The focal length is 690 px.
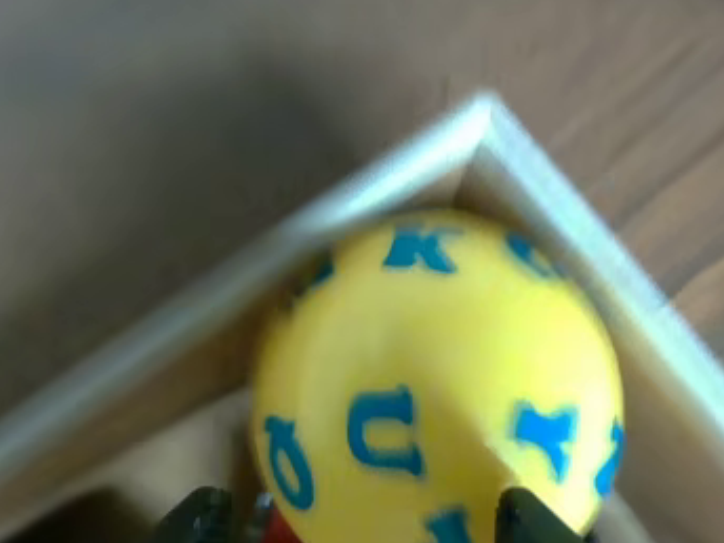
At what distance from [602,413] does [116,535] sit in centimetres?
14.8

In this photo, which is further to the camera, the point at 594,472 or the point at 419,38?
the point at 419,38

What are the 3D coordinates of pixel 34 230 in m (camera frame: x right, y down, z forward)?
(-0.103, -0.013, 0.214)

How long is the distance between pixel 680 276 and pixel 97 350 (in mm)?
178

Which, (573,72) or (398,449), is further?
(573,72)

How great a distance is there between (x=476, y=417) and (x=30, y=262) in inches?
6.52

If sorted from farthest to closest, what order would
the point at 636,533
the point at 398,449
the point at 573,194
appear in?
the point at 573,194
the point at 636,533
the point at 398,449

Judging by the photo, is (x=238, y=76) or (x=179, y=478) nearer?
(x=179, y=478)

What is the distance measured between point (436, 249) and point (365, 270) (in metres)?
0.012

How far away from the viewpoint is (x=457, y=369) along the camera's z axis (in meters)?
0.102

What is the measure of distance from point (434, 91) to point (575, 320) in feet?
0.424

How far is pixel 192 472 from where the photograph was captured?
19.6 centimetres

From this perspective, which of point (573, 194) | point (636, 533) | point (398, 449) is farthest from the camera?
point (573, 194)

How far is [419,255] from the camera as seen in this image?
11.0 centimetres

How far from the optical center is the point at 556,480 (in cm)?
10.2

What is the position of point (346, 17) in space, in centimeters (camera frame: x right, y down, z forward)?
(-0.5, -8.4, 22.6)

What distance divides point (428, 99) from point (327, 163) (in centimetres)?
3.8

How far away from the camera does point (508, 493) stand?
89mm

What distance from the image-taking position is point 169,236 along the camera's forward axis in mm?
213

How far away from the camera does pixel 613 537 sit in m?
0.189

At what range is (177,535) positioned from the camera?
0.259 feet

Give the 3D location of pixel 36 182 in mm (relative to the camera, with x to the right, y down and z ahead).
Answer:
(-104, -29, 217)

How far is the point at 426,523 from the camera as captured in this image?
10.1 cm
